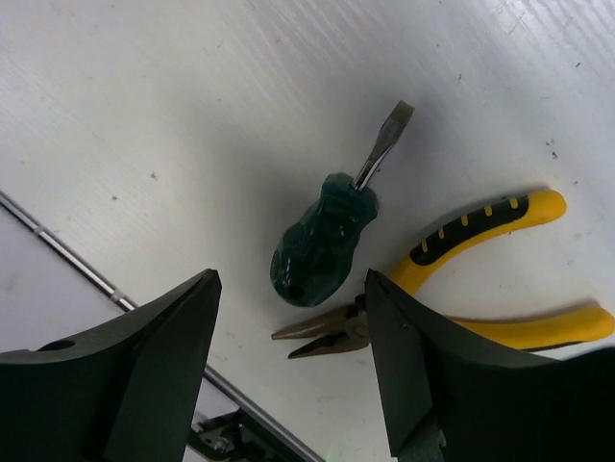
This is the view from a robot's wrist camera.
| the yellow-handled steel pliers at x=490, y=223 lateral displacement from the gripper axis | 75 mm to the right |
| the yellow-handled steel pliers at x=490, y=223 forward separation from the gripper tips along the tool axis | 12 mm |
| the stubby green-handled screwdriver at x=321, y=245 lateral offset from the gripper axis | 12 mm to the right |
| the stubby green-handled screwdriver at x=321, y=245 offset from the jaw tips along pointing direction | 12 mm |
